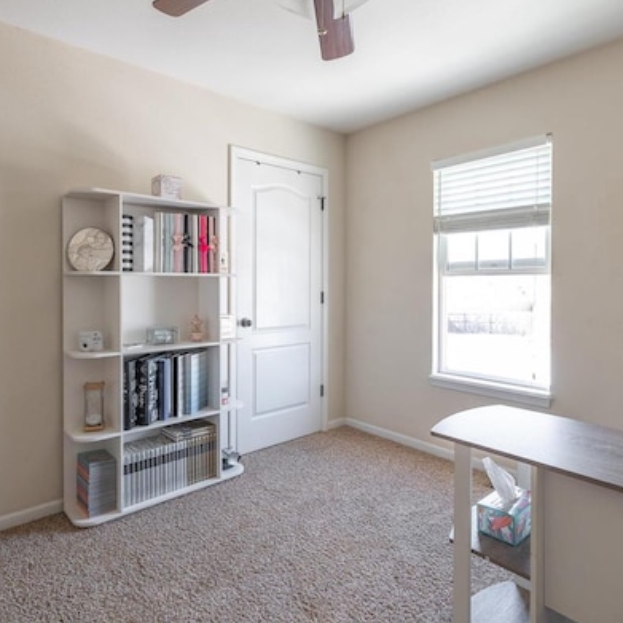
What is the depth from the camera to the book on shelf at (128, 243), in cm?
235.5
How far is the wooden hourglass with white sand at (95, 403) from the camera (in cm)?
237.7
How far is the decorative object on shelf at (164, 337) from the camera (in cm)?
259.4
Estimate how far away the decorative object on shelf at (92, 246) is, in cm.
231.4
